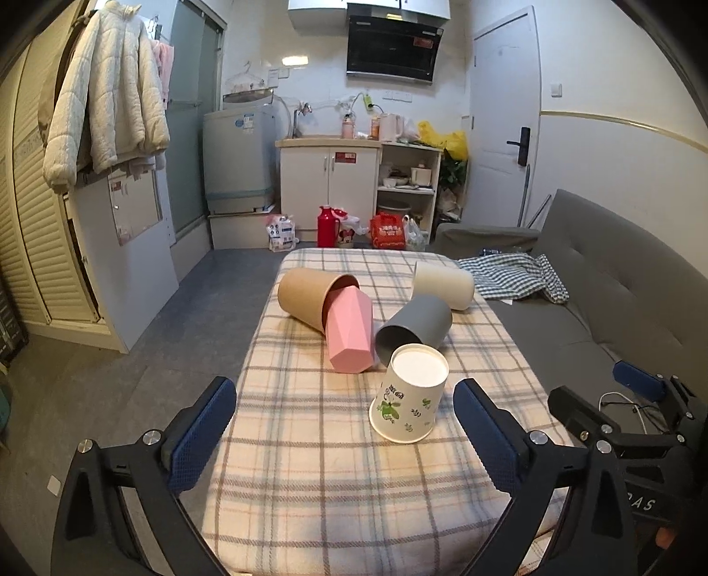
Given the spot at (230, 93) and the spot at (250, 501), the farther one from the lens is the spot at (230, 93).
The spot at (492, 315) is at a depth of 432 millimetres.
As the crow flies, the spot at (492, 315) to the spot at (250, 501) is 453 millimetres.
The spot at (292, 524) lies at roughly 167 millimetres from the camera.
